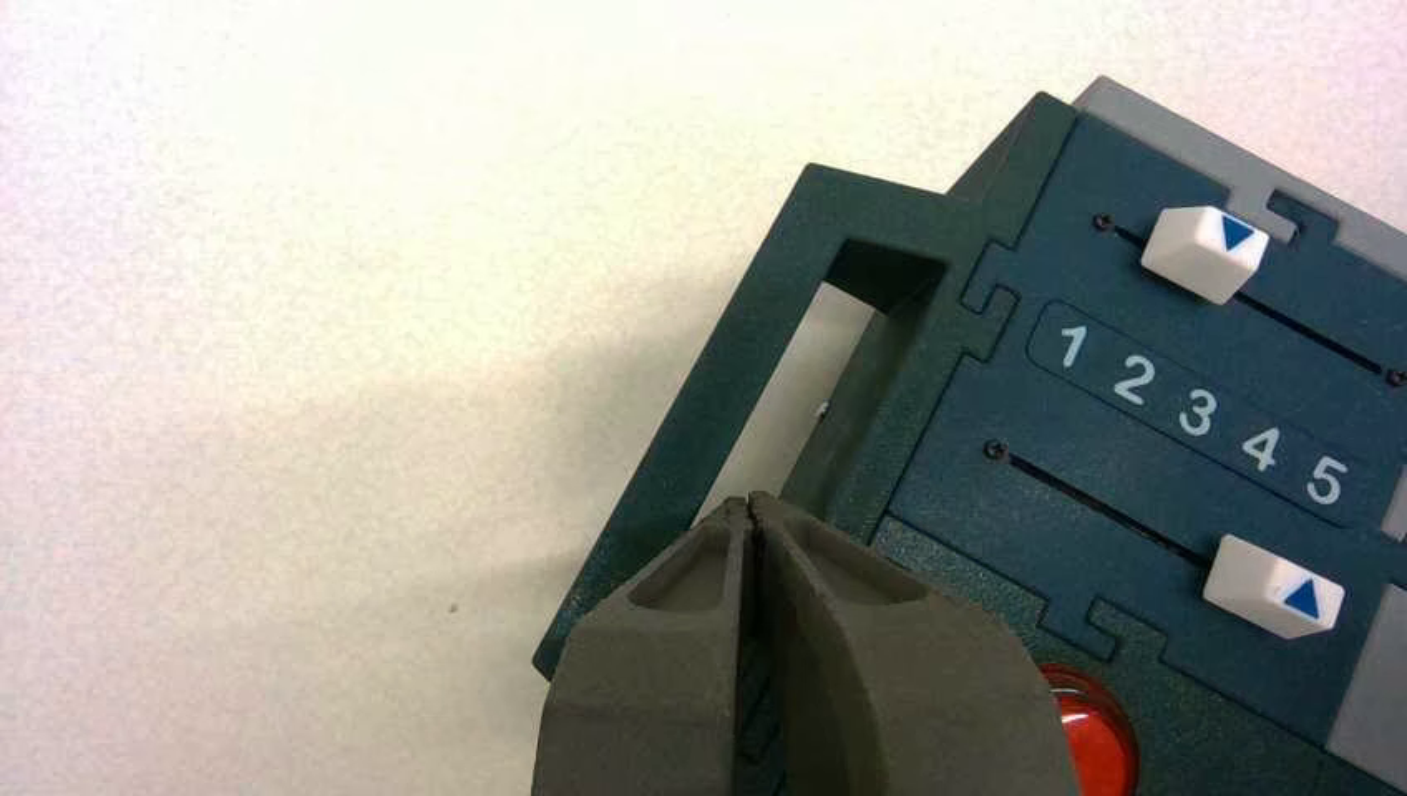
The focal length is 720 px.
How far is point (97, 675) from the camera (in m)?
0.21
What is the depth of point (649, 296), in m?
0.23
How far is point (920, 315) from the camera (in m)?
0.15
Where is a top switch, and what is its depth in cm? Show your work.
Pixel: (1203, 252)
Edges: (1186, 287), (1222, 213)
Size in pixels = √((1222 - 1186)² + (287 - 213)²) = 82 px
Physical size ≈ 1.5 cm
Depth = focal length × physical size / size in pixels = 720 × 1.5 / 82 = 13.2 cm
